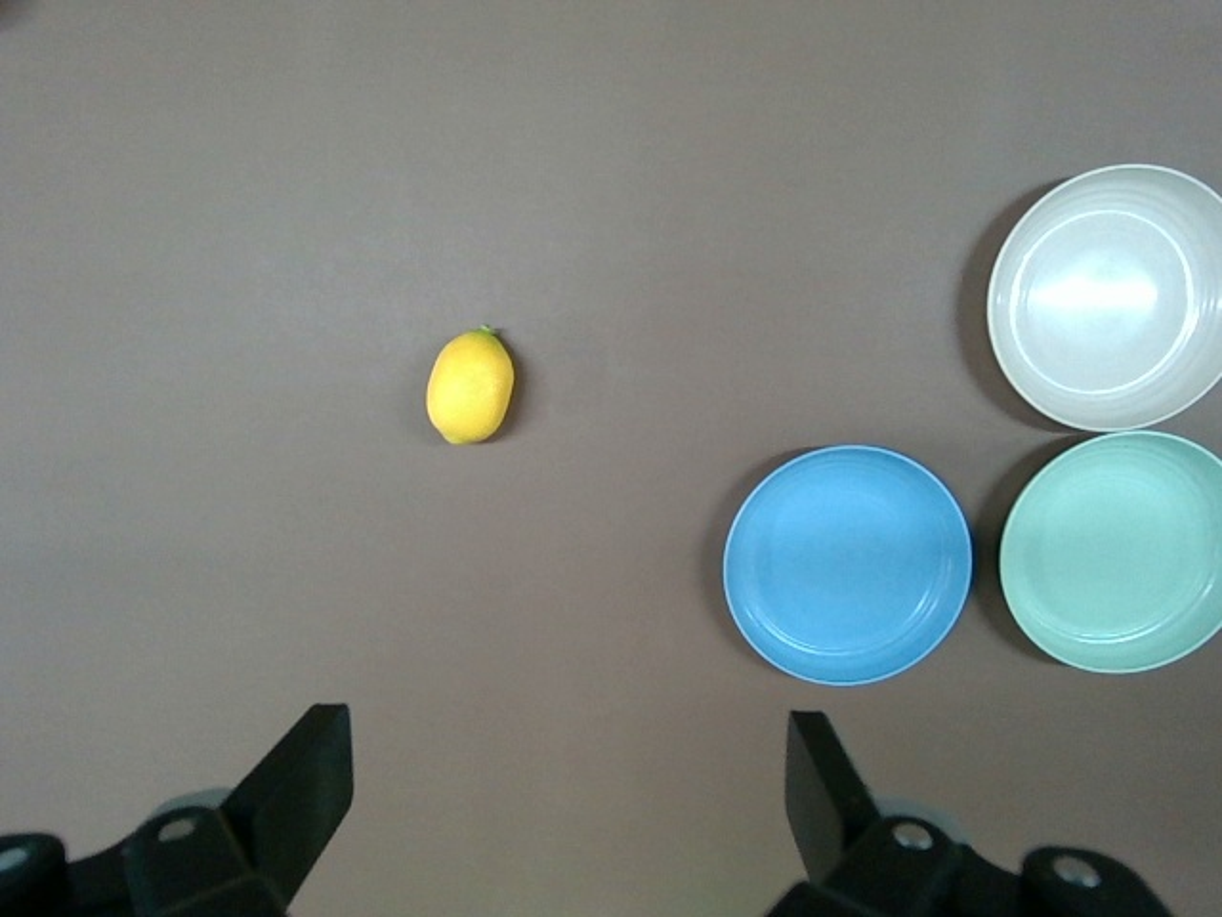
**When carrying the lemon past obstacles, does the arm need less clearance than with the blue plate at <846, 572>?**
Yes

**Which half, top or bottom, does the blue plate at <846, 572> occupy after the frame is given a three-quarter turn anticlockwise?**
Bottom

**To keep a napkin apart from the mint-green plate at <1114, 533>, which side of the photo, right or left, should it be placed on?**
Left

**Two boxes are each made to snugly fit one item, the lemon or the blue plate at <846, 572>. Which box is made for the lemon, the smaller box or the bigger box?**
The smaller box

